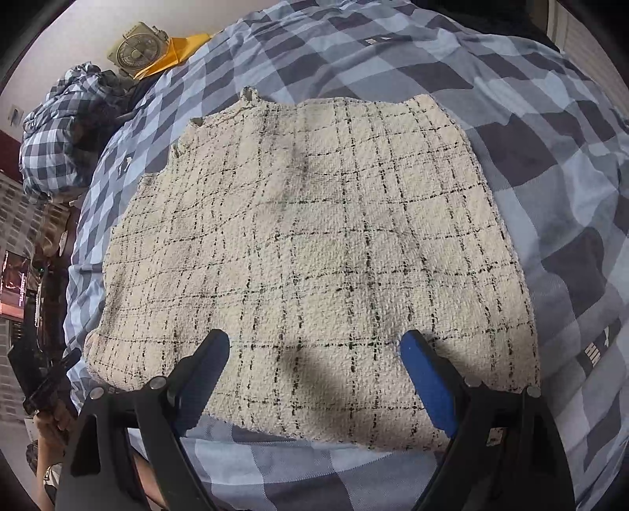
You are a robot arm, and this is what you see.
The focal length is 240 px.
Distance from the spot at pixel column 311, row 357 to the spot at pixel column 370, row 388 in inches?
=> approx. 1.6in
Am I right that the spot at pixel column 311, row 357 is closer to the camera than the spot at pixel column 457, row 88, or not?
=> yes
What is the true 3D distance from the spot at pixel column 386, row 296 to the spot at pixel column 165, row 361 in inches?
=> approx. 8.1in
What is the Euclidean distance between the spot at pixel column 387, row 187 and the spot at pixel column 457, row 88 in inches?
=> approx. 8.2in
